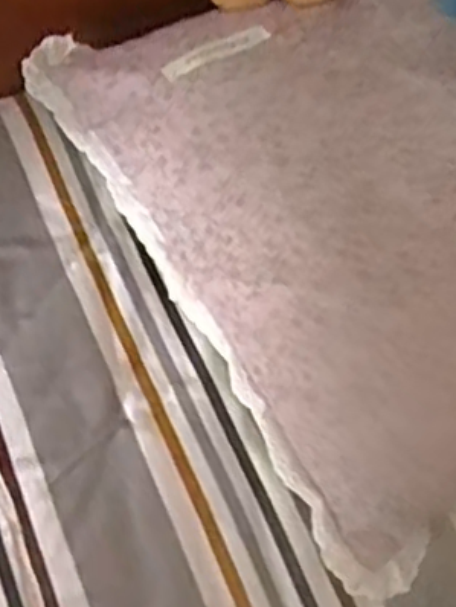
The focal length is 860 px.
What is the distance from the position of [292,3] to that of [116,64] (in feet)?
0.486

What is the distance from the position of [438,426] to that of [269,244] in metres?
0.166

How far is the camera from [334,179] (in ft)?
1.986

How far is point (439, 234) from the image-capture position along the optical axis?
0.588 m

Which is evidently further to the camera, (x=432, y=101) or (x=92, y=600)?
(x=432, y=101)

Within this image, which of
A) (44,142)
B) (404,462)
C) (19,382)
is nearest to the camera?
(404,462)

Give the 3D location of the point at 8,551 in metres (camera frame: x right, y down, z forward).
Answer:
(-0.139, 0.157, 0.545)

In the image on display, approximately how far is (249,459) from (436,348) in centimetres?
14.6

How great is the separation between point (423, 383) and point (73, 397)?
9.34 inches

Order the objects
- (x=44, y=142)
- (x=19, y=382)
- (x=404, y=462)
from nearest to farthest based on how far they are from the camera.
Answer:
(x=404, y=462)
(x=19, y=382)
(x=44, y=142)

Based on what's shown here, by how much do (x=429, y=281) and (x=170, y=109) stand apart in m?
0.229

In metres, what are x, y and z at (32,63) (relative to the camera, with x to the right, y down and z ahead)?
(-0.153, -0.189, 0.684)

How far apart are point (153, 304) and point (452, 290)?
22.0 centimetres

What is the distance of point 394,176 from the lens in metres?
0.610

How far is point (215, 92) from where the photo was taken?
0.632 meters

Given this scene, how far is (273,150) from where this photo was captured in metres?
0.610

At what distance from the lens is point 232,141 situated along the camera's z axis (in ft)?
2.015

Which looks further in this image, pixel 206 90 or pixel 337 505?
pixel 206 90

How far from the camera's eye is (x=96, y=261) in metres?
0.664

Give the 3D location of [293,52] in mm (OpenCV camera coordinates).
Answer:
(50, -190, 652)

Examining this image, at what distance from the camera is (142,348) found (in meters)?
0.622

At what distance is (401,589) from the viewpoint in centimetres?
52.8
